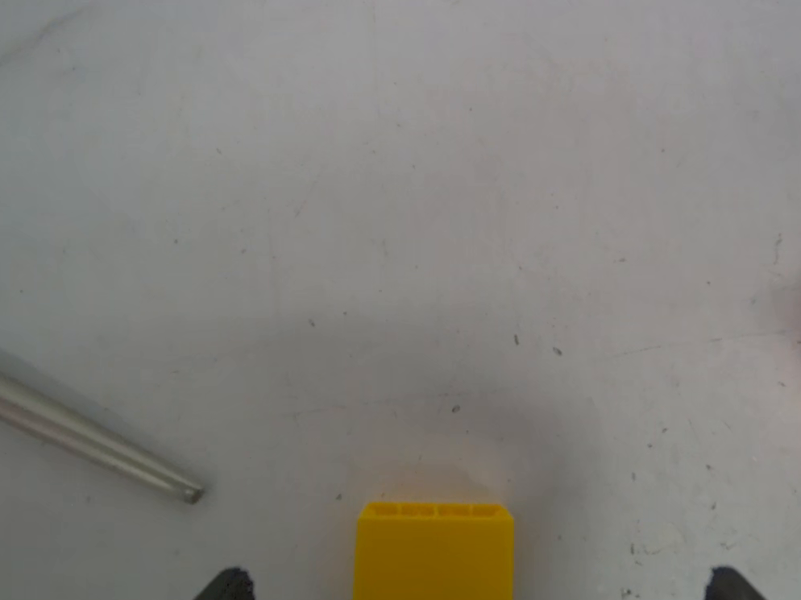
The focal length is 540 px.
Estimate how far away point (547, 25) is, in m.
0.14
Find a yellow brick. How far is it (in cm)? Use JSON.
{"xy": [432, 570], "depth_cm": 10.4}
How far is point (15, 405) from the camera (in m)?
0.11
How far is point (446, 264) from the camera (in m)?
0.13
